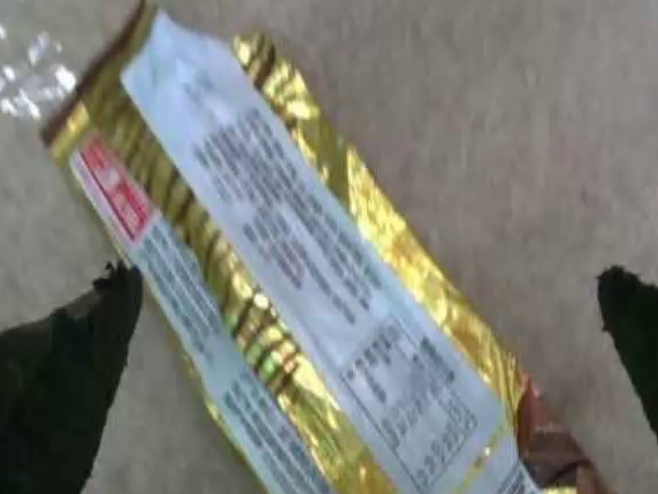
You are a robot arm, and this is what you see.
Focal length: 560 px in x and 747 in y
Query: What distance separates the snack wrapper at x=347, y=367 from pixel x=251, y=310?
A) 8.6 centimetres B) 2.8 centimetres C) 1.6 centimetres D) 4.9 centimetres
Result: B) 2.8 centimetres
Query: What distance separates pixel x=28, y=407 from pixel x=98, y=44?
A) 25.8 centimetres B) 50.8 centimetres C) 13.1 centimetres D) 100.0 centimetres
Result: C) 13.1 centimetres
Query: What distance separates pixel x=393, y=175 from pixel x=66, y=439?
A) 10.8 centimetres B) 5.3 centimetres
Result: A) 10.8 centimetres
